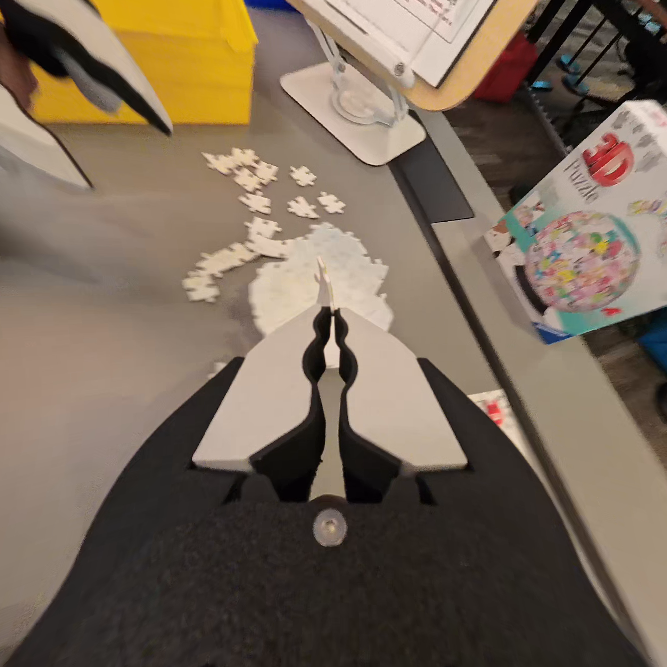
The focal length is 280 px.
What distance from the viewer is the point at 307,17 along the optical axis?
1.145 feet

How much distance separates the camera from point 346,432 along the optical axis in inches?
2.76

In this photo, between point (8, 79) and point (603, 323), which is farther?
point (603, 323)

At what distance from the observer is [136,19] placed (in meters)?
0.400

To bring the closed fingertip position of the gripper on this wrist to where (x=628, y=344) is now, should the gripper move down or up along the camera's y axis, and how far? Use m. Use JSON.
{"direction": "down", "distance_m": 0.065}

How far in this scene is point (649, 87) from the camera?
1164 mm

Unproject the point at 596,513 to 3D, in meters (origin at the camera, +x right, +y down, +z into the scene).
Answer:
(0.301, 0.207, 0.320)

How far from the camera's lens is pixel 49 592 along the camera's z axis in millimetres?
197

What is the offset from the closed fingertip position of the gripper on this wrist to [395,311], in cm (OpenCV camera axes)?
(7.9, -1.7, 21.1)

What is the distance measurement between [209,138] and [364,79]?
32.8 centimetres

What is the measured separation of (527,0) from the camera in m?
0.267

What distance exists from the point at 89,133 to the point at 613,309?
651 mm

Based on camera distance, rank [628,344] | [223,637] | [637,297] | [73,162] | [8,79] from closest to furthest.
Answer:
[223,637] < [73,162] < [8,79] < [637,297] < [628,344]

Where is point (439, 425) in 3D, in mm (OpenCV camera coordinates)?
(27, 24, 72)

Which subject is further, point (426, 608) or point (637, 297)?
point (637, 297)

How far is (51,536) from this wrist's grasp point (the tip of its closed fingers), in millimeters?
271

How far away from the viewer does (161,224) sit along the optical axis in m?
0.321

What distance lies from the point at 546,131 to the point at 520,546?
2.918m

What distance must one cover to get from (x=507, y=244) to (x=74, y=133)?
0.582 meters

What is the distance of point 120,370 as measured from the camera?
0.258 meters

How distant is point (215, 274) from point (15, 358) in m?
0.182

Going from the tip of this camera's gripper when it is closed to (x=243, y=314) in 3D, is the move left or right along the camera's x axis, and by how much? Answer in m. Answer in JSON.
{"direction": "left", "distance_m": 0.098}

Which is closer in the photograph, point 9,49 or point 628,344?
point 9,49

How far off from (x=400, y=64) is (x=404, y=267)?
0.222 m

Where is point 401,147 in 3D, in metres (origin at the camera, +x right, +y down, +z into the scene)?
(0.115, -0.313, 0.471)

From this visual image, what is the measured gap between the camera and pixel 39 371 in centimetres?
24.3

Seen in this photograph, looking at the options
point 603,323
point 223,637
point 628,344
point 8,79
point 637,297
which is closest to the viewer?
point 223,637
